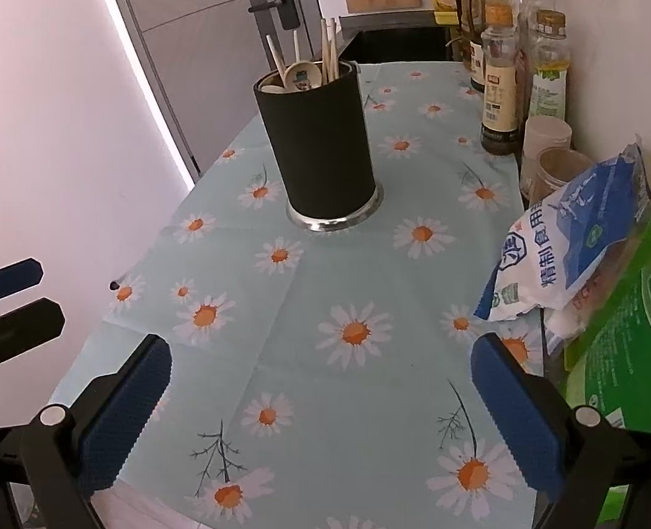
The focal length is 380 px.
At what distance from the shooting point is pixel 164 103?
1616 millimetres

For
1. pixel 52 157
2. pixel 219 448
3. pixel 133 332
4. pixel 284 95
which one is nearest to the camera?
pixel 219 448

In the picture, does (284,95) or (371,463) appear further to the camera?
(284,95)

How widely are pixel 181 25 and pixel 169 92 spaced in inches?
14.63

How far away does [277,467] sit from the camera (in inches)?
9.95

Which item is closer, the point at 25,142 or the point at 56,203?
the point at 25,142

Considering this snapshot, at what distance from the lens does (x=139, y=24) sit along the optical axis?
4.222 feet

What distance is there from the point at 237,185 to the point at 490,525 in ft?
1.666

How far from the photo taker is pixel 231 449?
0.881 feet

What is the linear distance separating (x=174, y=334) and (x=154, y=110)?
1.711 m

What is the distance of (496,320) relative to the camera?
11.70 inches

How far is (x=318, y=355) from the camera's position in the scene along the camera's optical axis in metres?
0.316

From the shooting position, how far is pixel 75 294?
1.396 meters

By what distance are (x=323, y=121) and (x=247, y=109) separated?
1395mm

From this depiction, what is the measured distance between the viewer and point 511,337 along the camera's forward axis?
28.4cm

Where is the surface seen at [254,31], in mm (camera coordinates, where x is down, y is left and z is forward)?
(-920, 283, 1259)

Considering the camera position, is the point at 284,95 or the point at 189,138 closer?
the point at 284,95

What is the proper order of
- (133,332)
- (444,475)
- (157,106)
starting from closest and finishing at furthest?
(444,475) → (133,332) → (157,106)

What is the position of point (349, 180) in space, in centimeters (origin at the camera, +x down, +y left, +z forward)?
(-8.9, -2.6, 39.1)

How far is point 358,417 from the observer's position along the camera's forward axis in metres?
0.270

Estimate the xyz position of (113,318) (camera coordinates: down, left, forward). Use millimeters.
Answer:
(69, 252, 394)

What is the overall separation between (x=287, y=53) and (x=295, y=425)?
1.415 meters

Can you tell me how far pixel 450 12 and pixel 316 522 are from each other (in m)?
1.274
